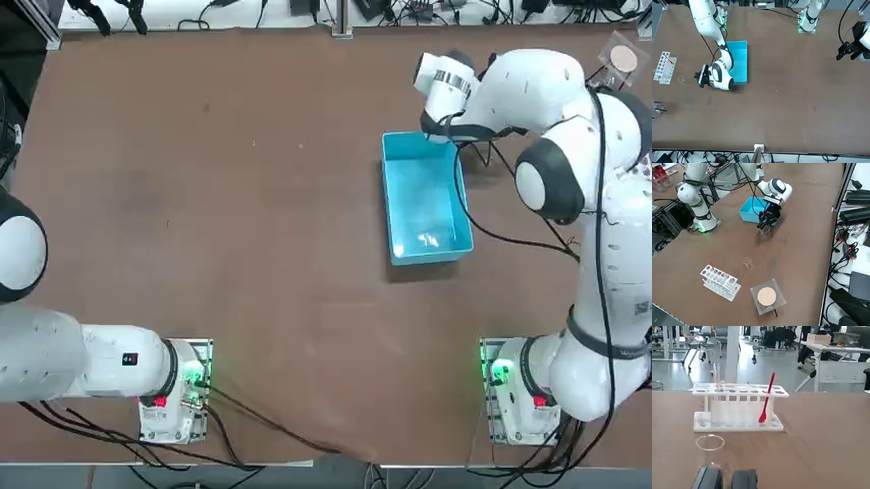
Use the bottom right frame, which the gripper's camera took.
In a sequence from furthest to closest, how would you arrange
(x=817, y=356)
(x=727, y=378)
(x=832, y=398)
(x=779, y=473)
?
1. (x=817, y=356)
2. (x=727, y=378)
3. (x=832, y=398)
4. (x=779, y=473)

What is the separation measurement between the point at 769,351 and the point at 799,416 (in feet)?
19.835

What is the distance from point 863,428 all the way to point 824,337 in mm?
2160

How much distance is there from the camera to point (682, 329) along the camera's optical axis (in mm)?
3690

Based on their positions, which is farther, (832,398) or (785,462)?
(832,398)

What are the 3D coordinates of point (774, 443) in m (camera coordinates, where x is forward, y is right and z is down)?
(0.516, 0.030, 0.080)

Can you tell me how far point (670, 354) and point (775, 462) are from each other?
504.3 centimetres

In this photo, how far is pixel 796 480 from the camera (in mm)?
407

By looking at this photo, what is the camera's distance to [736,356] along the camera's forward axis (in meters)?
2.283

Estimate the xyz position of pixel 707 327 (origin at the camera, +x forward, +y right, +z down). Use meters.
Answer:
(2.123, -0.508, -0.762)

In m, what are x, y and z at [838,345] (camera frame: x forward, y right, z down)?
(2.605, 0.859, -0.698)

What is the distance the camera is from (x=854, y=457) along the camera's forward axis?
498 millimetres

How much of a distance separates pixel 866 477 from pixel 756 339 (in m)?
2.107

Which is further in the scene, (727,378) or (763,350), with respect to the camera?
(763,350)

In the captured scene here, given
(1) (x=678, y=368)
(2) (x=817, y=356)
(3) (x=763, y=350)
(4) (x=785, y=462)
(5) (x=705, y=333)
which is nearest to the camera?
(4) (x=785, y=462)

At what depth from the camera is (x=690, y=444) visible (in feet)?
1.543

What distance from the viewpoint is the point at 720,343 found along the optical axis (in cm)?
583.9

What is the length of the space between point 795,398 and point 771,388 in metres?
0.270

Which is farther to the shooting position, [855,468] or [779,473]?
[855,468]

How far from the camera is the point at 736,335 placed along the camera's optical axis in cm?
219.6

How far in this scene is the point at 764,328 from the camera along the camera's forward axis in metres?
6.732

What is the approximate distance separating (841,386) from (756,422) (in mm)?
3569

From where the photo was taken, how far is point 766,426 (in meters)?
0.576
